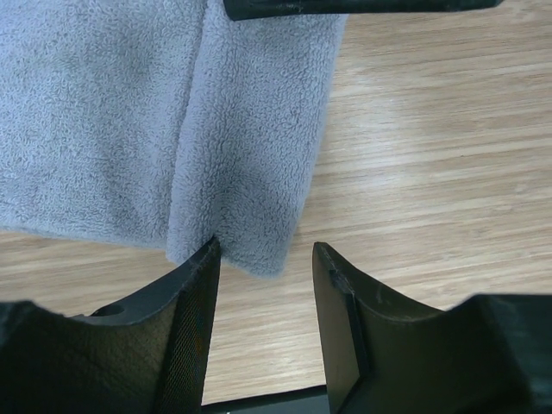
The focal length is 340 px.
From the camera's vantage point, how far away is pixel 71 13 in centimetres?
12.0

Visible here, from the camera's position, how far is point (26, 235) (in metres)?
0.153

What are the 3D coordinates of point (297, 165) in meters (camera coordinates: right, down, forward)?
(0.008, -0.018, 0.136)

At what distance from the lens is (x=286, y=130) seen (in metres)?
0.131

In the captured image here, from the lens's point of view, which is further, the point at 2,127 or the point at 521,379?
the point at 2,127

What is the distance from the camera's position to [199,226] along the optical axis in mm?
136

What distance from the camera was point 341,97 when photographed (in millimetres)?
148

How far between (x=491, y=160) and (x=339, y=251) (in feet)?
0.285

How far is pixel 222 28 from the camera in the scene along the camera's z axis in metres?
0.119

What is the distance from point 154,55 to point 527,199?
0.624ft

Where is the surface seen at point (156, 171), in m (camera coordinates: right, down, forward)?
(-0.048, -0.015, 0.134)

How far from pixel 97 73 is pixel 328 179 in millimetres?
104

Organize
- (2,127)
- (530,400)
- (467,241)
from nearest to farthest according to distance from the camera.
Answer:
(530,400) < (2,127) < (467,241)

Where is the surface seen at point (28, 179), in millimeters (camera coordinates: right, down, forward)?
(-97, -11, 131)

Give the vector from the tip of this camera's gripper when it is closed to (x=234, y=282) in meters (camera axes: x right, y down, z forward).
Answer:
(-0.018, 0.019, 0.022)

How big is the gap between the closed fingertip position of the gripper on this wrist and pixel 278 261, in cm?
0.6

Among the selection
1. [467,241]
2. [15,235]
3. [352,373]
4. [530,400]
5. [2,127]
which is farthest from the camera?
[467,241]

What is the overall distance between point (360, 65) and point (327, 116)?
0.025 metres

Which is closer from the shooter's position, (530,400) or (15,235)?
(530,400)

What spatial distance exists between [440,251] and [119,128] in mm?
164

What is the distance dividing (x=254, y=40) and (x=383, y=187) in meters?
0.089

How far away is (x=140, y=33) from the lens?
12.2cm

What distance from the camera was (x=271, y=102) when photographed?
0.418ft

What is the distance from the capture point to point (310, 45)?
121mm

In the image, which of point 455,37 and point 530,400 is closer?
point 530,400

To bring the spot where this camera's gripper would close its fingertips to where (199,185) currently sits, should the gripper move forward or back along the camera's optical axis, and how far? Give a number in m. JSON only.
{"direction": "back", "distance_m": 0.019}

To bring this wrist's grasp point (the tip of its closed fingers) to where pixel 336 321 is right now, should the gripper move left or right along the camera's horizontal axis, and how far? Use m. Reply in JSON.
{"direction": "right", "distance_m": 0.021}
